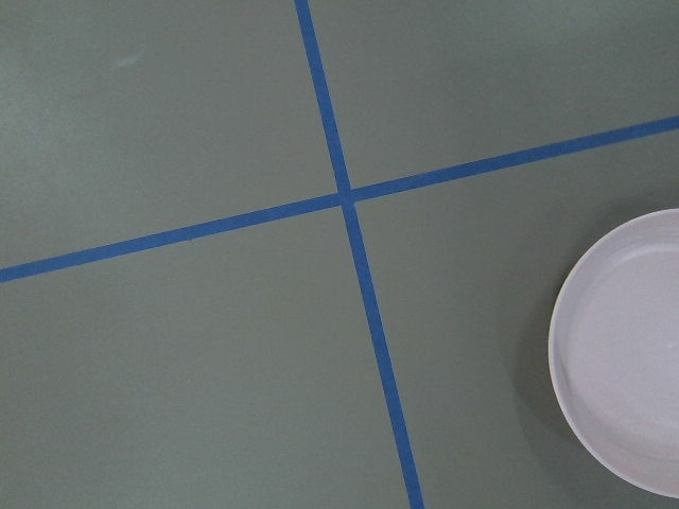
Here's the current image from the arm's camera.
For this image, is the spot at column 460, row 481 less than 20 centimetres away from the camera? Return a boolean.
False
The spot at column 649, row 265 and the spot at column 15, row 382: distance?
49.0 centimetres.
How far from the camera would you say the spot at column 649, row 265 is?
36.5 centimetres.
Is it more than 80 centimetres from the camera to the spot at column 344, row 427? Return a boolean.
False
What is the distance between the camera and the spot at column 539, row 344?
37.1 centimetres.
